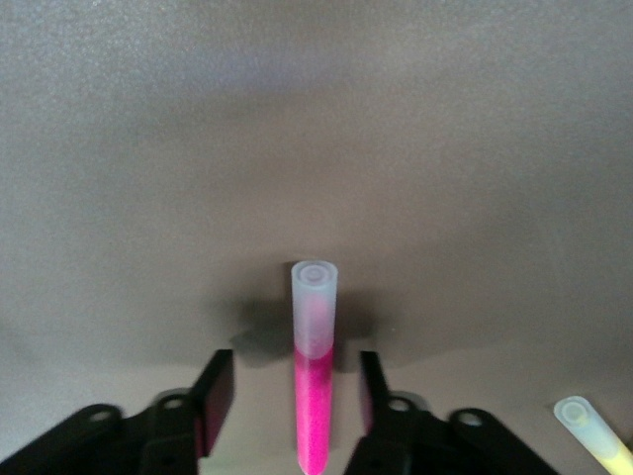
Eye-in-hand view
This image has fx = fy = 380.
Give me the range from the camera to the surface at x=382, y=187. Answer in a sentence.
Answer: I'd estimate 4.6 inches.
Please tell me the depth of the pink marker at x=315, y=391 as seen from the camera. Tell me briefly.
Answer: Approximately 6.1 inches.
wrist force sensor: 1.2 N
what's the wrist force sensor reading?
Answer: 1.2 newtons
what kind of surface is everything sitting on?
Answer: a plain greyish surface
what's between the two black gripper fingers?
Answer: a pink marker with a clear whitish cap is between them.
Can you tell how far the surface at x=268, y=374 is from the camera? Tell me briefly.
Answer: 6.7 inches or so.
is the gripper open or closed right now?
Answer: open
